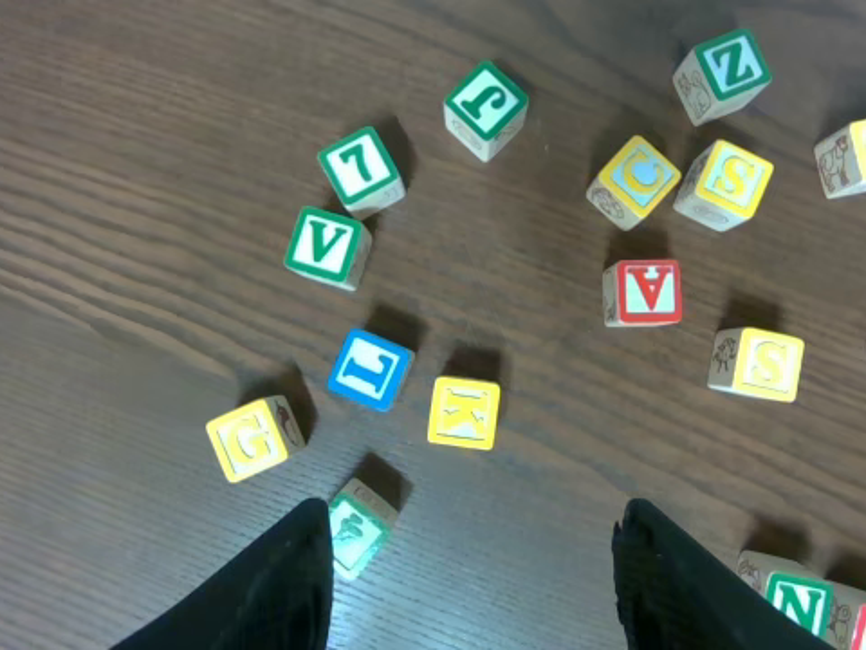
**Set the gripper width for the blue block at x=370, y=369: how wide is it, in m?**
0.03

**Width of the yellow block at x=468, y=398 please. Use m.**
0.03

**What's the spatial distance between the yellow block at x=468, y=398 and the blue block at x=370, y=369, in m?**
0.05

